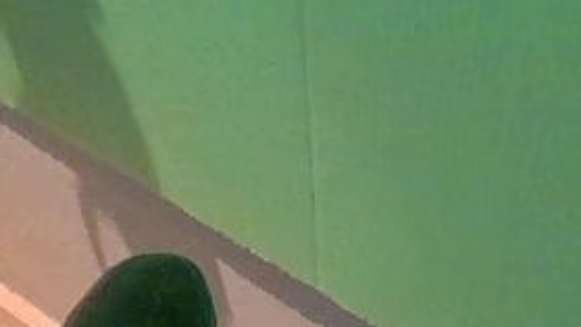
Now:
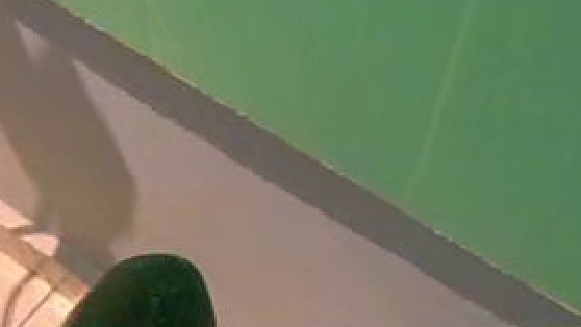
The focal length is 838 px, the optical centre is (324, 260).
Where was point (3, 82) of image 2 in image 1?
hidden
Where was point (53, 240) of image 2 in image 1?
out of view
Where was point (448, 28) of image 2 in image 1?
out of view
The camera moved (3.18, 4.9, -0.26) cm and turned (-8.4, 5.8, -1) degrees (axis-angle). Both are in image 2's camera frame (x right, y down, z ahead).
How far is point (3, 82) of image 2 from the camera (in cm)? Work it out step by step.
Match in image 1: hidden, so can't triangulate
Depth by eye: about 49.3 cm
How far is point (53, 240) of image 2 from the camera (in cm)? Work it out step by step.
Match in image 1: out of view, so can't triangulate
Depth by eye: about 73.9 cm
